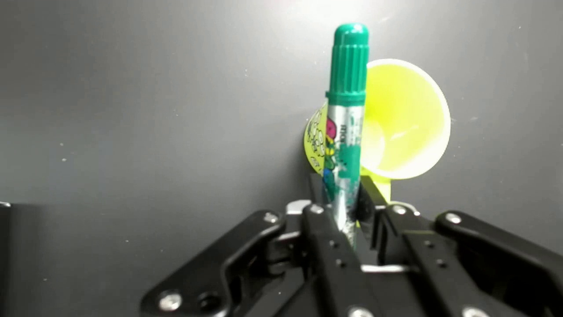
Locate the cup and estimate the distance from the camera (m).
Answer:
(413, 101), 0.253 m

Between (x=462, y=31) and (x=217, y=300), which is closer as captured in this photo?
(x=217, y=300)

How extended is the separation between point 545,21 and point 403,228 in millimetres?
434

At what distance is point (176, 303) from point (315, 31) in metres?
0.306

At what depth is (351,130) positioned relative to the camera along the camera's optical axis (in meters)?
0.147

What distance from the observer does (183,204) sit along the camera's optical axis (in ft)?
0.928

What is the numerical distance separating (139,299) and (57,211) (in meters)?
0.098

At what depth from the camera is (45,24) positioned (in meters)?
0.281

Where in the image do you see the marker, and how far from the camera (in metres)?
(347, 84), 0.141 metres

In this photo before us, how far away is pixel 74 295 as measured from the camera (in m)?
0.258

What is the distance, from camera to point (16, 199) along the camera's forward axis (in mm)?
259

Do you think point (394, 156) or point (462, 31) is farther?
point (462, 31)

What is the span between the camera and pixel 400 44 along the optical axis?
13.72 inches

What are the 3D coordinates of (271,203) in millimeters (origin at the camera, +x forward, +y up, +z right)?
(298, -40, -11)

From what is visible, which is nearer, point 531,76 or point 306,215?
point 306,215

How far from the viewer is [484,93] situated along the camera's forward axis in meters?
0.361

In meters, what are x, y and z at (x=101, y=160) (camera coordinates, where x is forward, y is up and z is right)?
(0.275, -0.001, -0.154)

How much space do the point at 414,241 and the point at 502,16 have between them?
0.405 metres

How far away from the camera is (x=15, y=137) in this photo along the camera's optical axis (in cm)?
26.4
